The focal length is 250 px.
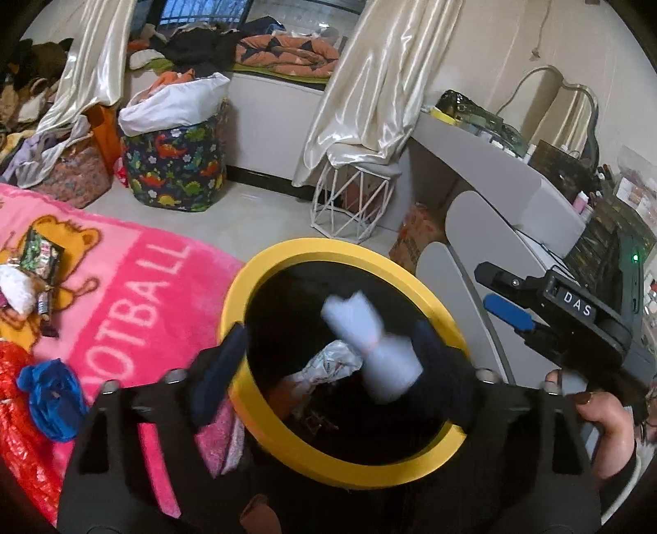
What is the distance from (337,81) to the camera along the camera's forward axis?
90.8 cm

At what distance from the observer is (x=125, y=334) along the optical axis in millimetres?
163

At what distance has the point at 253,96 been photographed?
3.492 ft

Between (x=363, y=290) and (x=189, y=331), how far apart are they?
0.217m

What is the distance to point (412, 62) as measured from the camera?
0.784m

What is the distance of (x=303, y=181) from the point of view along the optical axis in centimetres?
122.8

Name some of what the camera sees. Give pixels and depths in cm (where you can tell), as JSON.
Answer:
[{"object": "dinosaur-print basket", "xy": [177, 164], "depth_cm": 85.2}, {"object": "grey dresser", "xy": [493, 172], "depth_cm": 53.3}, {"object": "pink blanket", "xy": [136, 279], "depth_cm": 20.5}, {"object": "yellow-rimmed bin", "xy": [263, 271], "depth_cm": 23.0}, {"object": "blurred white wad", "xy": [370, 345]}, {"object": "white wire stool", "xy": [353, 197]}]

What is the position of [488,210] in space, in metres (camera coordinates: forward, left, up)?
(0.545, -0.410, 0.131)

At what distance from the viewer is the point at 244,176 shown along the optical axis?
1360mm

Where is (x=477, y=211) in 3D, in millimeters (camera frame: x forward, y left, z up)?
(584, -400, 133)

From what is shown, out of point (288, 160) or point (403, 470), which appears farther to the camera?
point (288, 160)

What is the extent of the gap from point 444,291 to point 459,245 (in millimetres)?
137

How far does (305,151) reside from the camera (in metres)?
1.098

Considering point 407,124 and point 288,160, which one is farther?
point 288,160

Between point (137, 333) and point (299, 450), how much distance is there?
16.7 cm

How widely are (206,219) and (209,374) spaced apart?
115.8 cm

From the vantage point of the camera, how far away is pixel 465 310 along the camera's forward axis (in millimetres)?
563

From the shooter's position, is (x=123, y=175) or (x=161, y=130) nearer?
(x=161, y=130)
